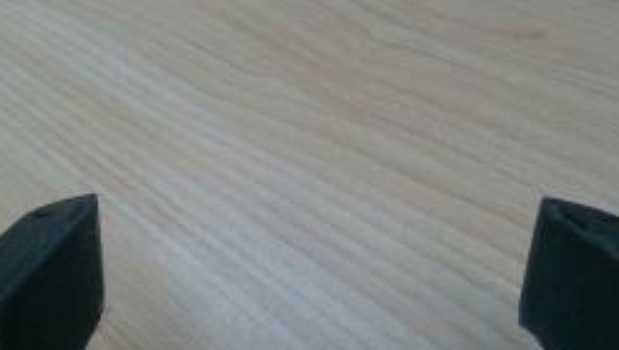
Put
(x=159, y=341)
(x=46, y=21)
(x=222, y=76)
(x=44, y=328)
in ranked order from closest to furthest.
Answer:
(x=44, y=328) → (x=159, y=341) → (x=222, y=76) → (x=46, y=21)

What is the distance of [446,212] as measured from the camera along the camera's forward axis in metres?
0.165

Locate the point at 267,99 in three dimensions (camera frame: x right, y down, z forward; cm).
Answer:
(-1.5, -2.7, 20.1)

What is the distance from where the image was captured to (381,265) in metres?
0.150

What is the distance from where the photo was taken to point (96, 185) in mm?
167

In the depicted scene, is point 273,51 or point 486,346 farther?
point 273,51

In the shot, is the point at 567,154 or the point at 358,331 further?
the point at 567,154

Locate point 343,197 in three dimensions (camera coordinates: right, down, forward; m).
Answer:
(0.010, 0.007, 0.167)

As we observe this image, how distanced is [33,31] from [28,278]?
0.199 meters

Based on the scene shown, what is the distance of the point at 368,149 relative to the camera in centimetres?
18.3

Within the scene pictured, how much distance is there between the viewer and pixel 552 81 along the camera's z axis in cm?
21.2

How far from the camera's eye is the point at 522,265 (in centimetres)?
15.2

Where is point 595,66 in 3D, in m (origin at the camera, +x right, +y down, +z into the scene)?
(0.107, -0.041, 0.220)

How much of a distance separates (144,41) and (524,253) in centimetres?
16.5

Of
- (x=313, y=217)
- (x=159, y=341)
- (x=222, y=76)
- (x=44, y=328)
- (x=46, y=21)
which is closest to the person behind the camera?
(x=44, y=328)

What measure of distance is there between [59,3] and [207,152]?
0.129 meters

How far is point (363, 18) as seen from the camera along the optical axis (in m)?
0.242

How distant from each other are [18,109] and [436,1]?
0.594 feet

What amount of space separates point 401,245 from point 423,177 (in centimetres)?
2.9

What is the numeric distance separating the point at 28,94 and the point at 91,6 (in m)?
0.067

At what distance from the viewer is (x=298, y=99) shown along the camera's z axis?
0.201m

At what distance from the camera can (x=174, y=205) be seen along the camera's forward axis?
163 mm

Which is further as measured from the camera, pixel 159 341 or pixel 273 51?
pixel 273 51
